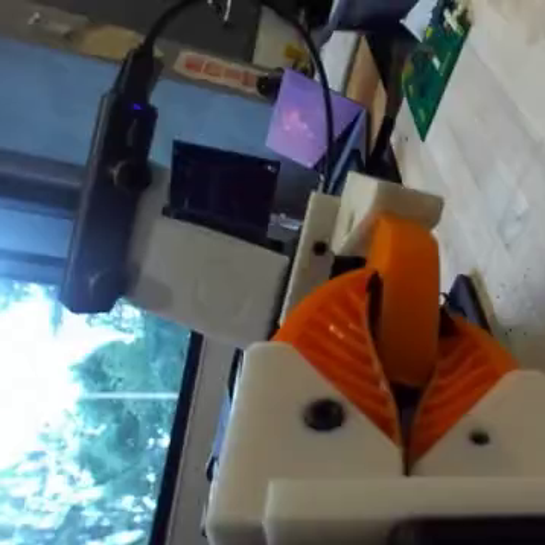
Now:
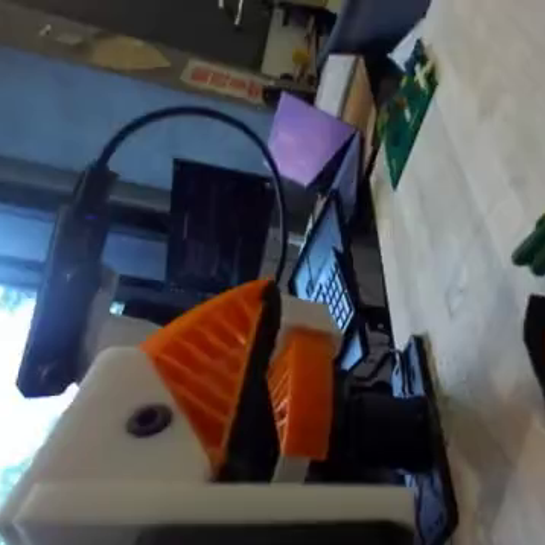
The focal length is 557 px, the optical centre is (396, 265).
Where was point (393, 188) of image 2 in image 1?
[421, 138]
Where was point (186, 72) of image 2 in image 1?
[179, 61]
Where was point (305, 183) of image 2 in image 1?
[308, 164]
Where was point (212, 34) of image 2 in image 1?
[201, 30]
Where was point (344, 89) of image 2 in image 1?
[347, 67]
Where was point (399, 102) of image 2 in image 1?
[426, 51]
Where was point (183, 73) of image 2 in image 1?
[176, 62]
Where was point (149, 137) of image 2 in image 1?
hidden
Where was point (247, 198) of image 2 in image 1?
[248, 179]
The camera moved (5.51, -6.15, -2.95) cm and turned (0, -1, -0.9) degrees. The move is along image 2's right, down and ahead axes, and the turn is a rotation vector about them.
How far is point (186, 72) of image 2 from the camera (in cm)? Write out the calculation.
Match in image 1: (179, 61)
Lens distortion: small
Corrected for the turn = (179, 61) rotated by (0, 1, 0.9) degrees = (193, 59)
Shift in y = 59 - 72 = -13 px
Pixels from centre = 59 - 265 = -206 px
Depth = (focal length * move down - pixels from centre * move ahead) / shift = (557 * (-6.15) - (-206) * (-2.95)) / (-13) = (-3425.55 - 607.7) / (-13) = -4033.25 / (-13) = 310.2 cm
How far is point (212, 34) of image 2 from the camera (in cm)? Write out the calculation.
Match in image 1: (201, 30)
Lens distortion: small
Corrected for the turn = (201, 30) rotated by (0, 1, 0.9) degrees = (216, 28)
Shift in y = 28 - 34 = -6 px, too small to triangulate
Depth by eye ≈ 472.1 cm
